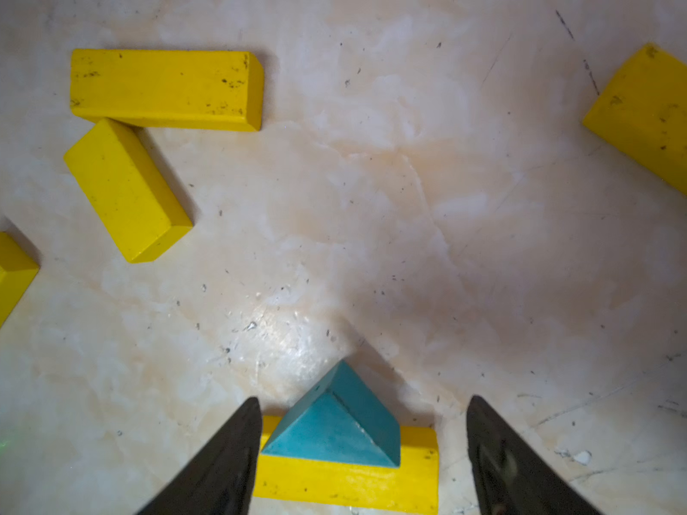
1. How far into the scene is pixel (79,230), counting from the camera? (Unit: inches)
6.6
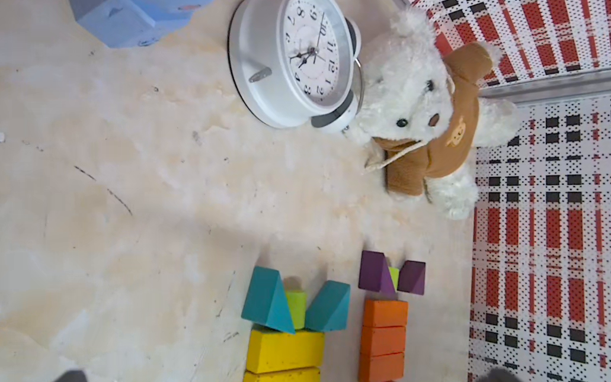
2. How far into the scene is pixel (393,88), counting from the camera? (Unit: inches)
16.0
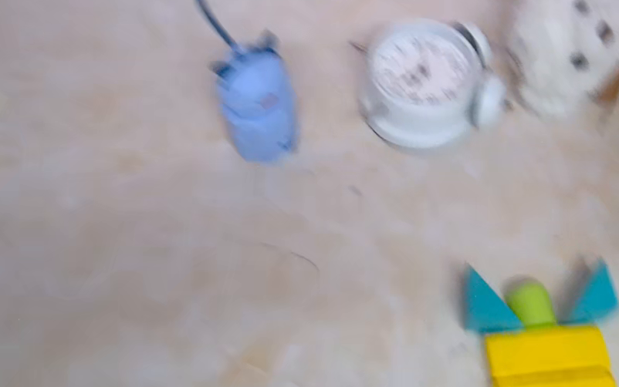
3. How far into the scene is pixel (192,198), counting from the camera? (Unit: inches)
18.6
